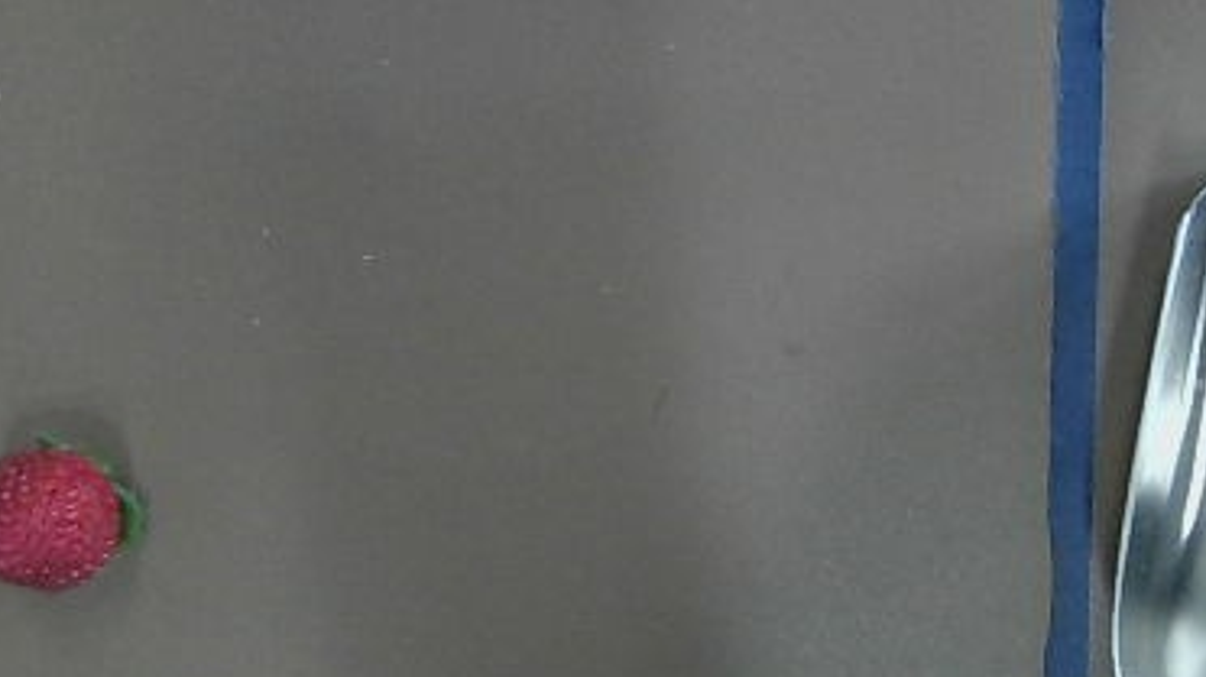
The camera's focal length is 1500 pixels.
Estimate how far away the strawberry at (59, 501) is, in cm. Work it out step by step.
Actual size ≈ 3.0 cm
Edge pixels: (17, 585), (83, 455)
Size in pixels = √((83 - 17)² + (585 - 455)²) = 146 px
Depth = focal length × actual size / size in pixels = 1500 × 3.0 / 146 = 30.8 cm
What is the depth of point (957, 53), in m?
0.327
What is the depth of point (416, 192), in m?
0.334
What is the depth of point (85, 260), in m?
0.338
